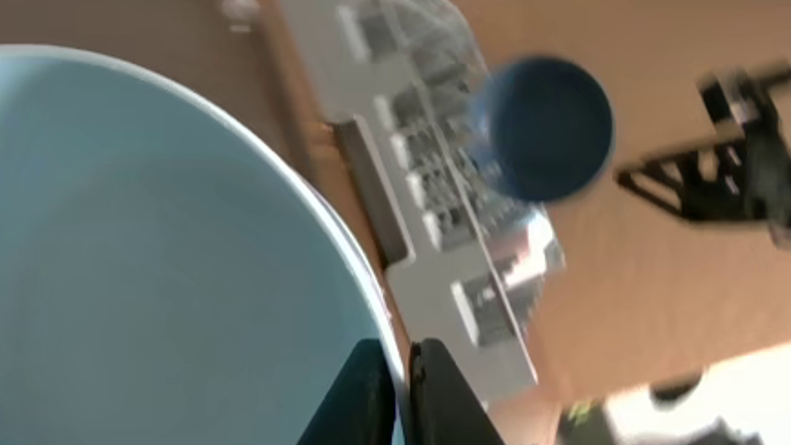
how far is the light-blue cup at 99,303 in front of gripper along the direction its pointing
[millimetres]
26 mm
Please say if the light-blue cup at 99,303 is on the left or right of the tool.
Left
